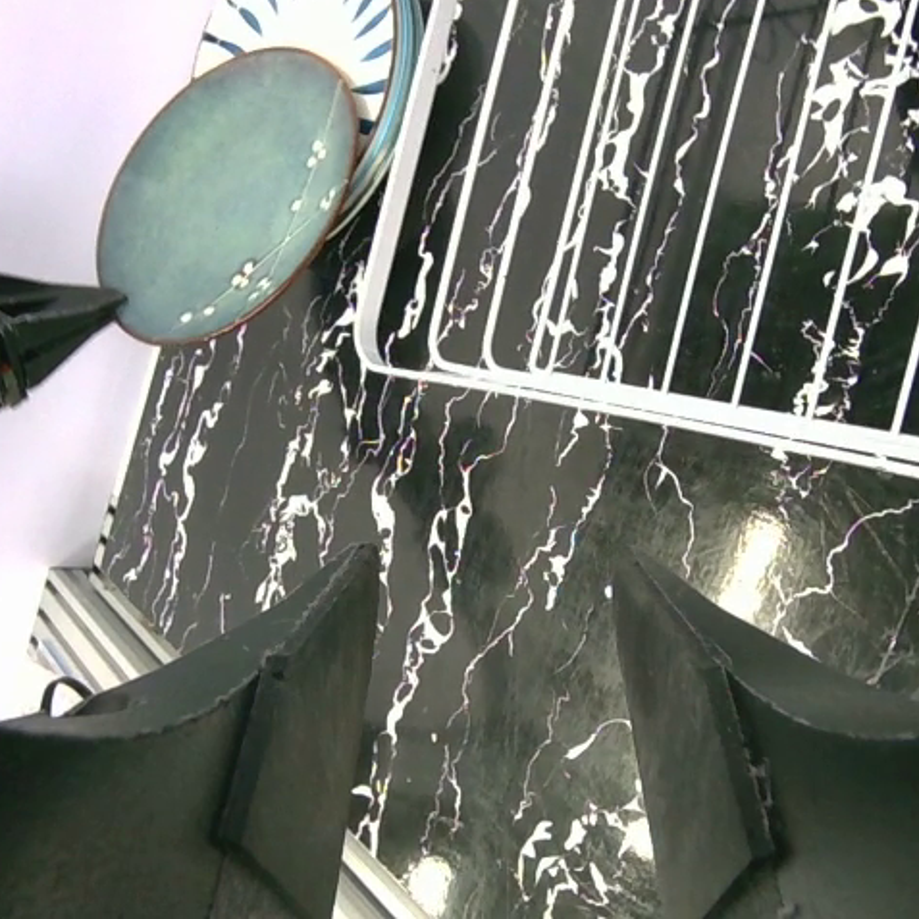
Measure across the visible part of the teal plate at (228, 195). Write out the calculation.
Physical size ≈ 20.6 cm
Edge pixels: (119, 313), (337, 74)
Size in pixels = √((337 - 119)² + (313 - 74)²) = 323 px
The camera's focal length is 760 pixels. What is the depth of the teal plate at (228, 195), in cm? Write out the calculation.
Depth = focal length × physical size / size in pixels = 760 × 20.6 / 323 = 48.5 cm
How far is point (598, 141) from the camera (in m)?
0.38
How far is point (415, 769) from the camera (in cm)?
40.4
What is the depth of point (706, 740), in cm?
8.3
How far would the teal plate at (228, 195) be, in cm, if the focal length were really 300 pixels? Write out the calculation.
Depth = focal length × physical size / size in pixels = 300 × 20.6 / 323 = 19.1 cm
